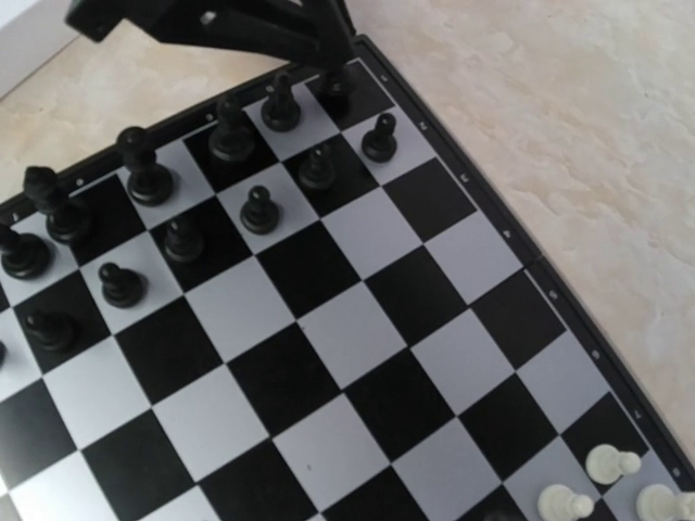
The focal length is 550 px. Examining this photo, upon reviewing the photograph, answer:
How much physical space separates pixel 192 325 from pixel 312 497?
0.078 meters

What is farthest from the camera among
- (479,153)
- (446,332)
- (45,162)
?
(479,153)

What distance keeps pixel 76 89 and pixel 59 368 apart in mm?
144

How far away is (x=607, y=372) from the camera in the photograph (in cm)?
22.1

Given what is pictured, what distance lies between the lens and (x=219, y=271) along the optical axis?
215mm

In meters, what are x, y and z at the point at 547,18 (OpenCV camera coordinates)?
(0.127, -0.150, 0.315)

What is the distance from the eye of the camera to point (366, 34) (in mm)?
290

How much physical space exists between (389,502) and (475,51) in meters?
0.238

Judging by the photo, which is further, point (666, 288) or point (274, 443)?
point (666, 288)

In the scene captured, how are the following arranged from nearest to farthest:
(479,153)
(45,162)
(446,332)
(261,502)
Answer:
(261,502) → (446,332) → (45,162) → (479,153)

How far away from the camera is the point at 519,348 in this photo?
0.220m

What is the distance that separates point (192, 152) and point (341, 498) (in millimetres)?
153

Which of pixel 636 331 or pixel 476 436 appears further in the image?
pixel 636 331

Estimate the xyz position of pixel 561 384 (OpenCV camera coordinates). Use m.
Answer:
(0.091, 0.051, 0.217)

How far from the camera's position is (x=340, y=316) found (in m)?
0.215

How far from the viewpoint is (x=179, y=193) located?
0.737 feet

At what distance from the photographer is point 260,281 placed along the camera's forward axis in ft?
0.708

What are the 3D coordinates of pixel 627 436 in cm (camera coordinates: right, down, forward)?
(12.0, 7.4, 21.2)

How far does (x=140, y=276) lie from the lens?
21.0cm

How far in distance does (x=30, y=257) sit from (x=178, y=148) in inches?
3.03

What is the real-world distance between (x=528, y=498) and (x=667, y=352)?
11.0 cm

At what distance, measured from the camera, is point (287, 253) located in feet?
0.727

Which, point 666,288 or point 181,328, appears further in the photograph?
point 666,288
